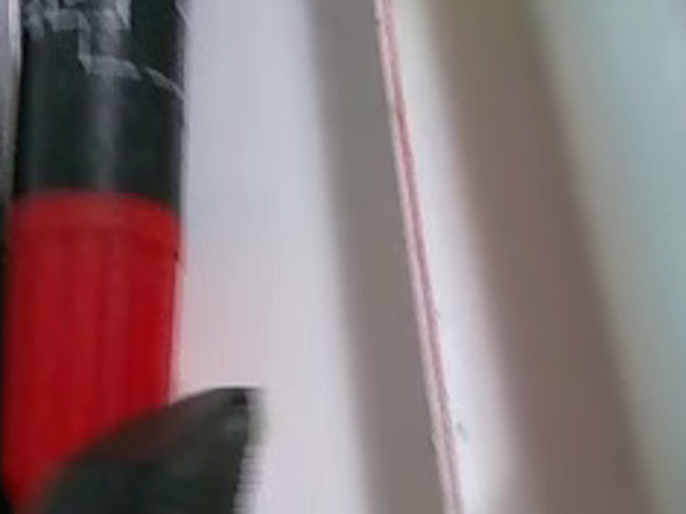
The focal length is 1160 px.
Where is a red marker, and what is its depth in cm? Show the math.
Location: (94, 229)
Endpoints: (23, 69), (180, 76)
Size in the image = √((180 − 23)² + (76 − 69)²) = 157 px
True size ≈ 1.6 cm
Depth = focal length × true size ÷ size in the image = 1160 × 1.6 ÷ 157 = 11.8 cm
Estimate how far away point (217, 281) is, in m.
0.129
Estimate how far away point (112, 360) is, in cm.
11.6
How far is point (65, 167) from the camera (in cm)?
11.8
